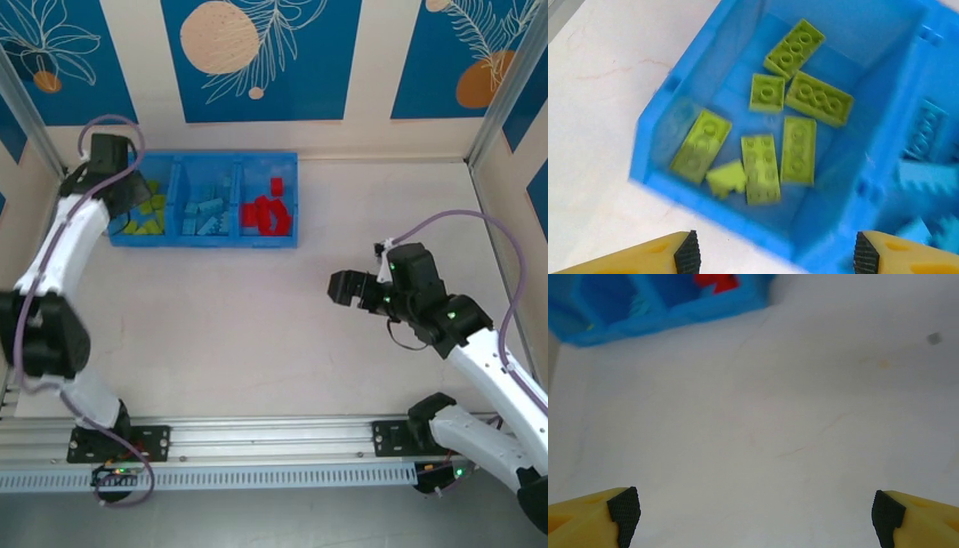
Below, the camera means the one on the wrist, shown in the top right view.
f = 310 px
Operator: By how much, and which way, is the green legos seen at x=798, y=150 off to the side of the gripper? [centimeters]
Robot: 2.4 centimeters to the right
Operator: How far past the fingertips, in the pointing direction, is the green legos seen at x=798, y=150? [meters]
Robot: about 0.197 meters
